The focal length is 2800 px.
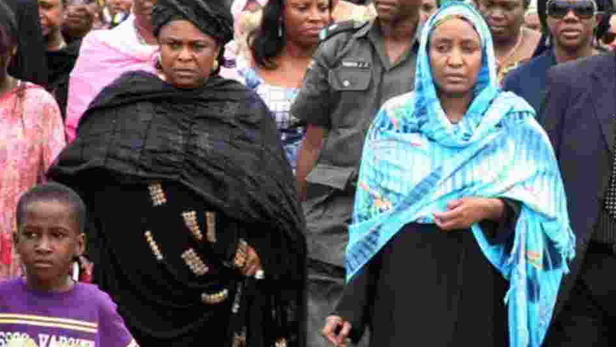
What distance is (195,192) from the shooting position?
12.1 meters

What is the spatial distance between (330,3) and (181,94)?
11.0 ft

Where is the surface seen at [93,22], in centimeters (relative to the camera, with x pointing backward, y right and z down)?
(-1835, -141, -99)

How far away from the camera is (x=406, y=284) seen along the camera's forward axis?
463 inches

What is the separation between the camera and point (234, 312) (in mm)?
12401

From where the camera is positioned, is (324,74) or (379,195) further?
(324,74)

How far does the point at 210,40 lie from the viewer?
12389mm

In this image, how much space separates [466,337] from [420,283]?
0.29m

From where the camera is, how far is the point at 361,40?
14.4m

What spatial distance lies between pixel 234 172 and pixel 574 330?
1.68 meters

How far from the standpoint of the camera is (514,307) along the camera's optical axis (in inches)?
461

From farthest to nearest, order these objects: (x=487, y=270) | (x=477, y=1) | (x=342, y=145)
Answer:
(x=477, y=1)
(x=342, y=145)
(x=487, y=270)

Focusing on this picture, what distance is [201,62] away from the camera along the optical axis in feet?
40.5

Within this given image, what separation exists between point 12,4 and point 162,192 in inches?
99.9

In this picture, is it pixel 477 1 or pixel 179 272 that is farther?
pixel 477 1

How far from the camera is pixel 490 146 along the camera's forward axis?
38.8ft

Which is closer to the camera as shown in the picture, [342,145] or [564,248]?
[564,248]

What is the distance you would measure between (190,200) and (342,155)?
2.03 m

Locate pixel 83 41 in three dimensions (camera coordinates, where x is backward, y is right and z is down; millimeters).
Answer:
(-14697, -1181, -695)

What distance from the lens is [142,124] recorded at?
12.3 m

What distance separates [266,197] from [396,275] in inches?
32.3

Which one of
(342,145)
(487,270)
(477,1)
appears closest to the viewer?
(487,270)

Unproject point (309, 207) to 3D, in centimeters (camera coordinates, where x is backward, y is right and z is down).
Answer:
(-1431, 1, 18)
